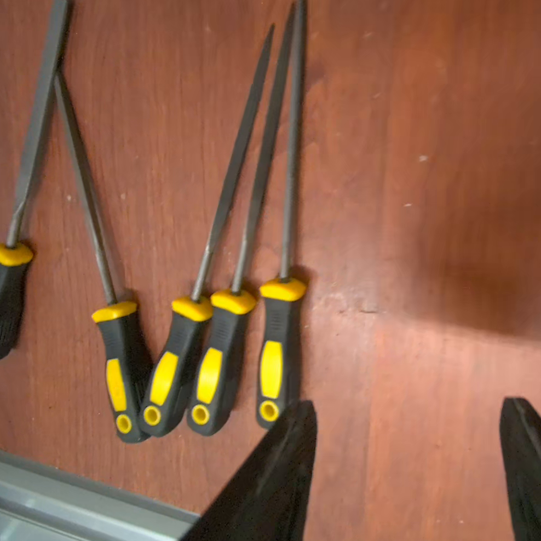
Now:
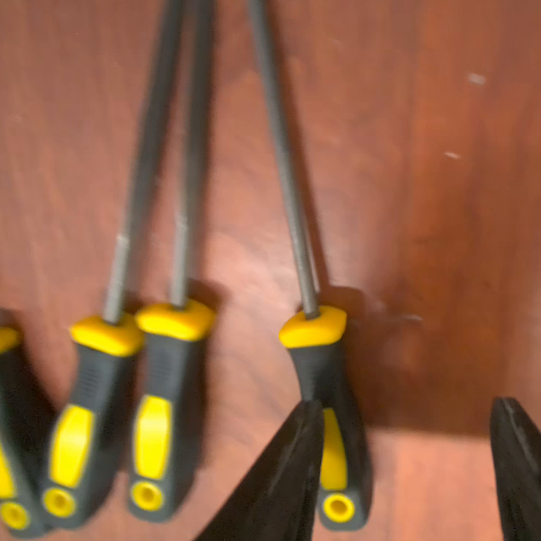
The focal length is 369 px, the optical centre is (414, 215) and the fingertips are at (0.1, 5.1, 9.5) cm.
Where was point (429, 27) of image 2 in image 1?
[394, 127]
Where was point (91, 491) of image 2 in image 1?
[170, 411]
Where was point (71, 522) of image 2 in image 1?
[157, 430]
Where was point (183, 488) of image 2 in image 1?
[221, 413]
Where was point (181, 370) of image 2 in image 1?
[232, 333]
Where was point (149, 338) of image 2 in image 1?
[216, 311]
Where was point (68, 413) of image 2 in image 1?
[165, 357]
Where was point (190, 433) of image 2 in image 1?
[231, 376]
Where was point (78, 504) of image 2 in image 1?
[162, 417]
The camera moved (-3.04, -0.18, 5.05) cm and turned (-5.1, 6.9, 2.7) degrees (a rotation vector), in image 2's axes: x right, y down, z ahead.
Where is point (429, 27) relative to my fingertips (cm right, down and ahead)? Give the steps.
In image 1: (394, 127)
Lens distortion: small
Corrected for the turn = (394, 127) rotated by (5.1, -6.9, -2.7) degrees = (343, 92)
Shift in x = 343 − 429 = -86 px
Pixels from centre = 343 − 414 = -71 px
Depth = (focal length × move right − pixels from centre × move ahead) / shift = (369 × (-3.04) − (-71) × 5.05) / (-86) = (-1121.76 − (-358.55)) / (-86) = -763.21 / (-86) = 8.9 cm
Right of the camera ≈ 0.4 cm
Down from the camera ≈ -4.2 cm
Offset = (right, down, depth) − fingertips = (0.4, -4.2, 8.9) − (0.1, 5.1, 9.5) = (0.3, -9.3, -0.6) cm
Would closing now pinch that exact spot? no
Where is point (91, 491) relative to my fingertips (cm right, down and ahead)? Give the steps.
In image 1: (170, 411)
Lens distortion: small
Corrected for the turn = (170, 411) rotated by (5.1, -6.9, -2.7) degrees = (123, 399)
Shift in y = 399 − 491 = -92 px
Pixels from centre = 399 − 215 = 184 px
Depth = (focal length × move down − pixels from centre × move ahead) / shift = (369 × (-0.18) − 184 × 5.05) / (-92) = (-66.42 − 929.2) / (-92) = -995.62 / (-92) = 10.8 cm
Right of the camera ≈ -9.5 cm
Down from the camera ≈ 7.6 cm
Offset = (right, down, depth) − fingertips = (-9.5, 7.6, 10.8) − (0.1, 5.1, 9.5) = (-9.6, 2.5, 1.3) cm
Would closing now pinch that exact spot? no
